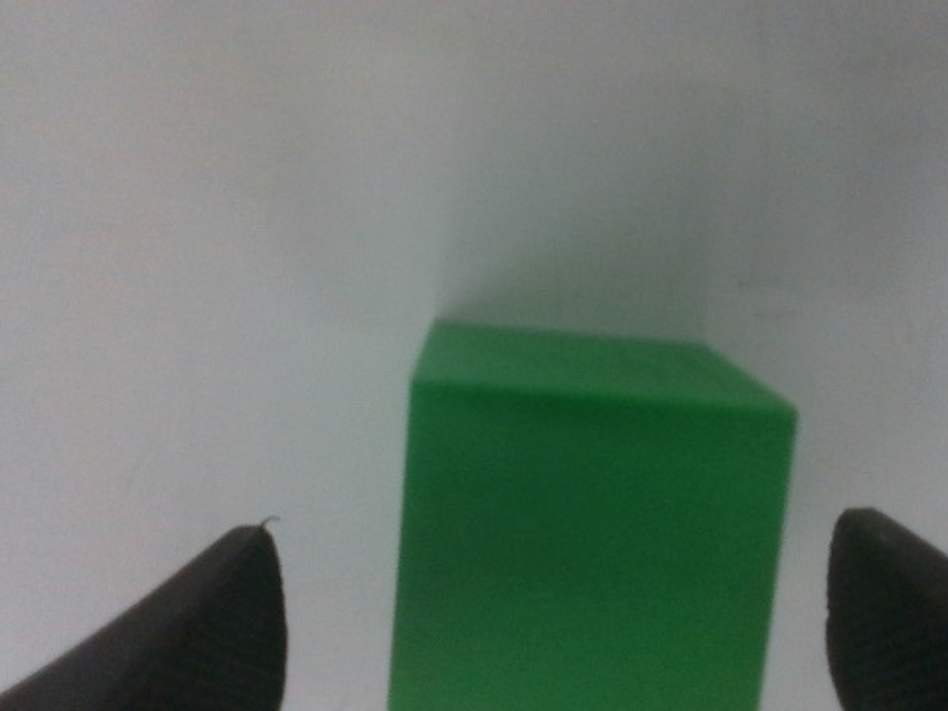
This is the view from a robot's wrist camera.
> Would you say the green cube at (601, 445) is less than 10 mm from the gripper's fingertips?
nope
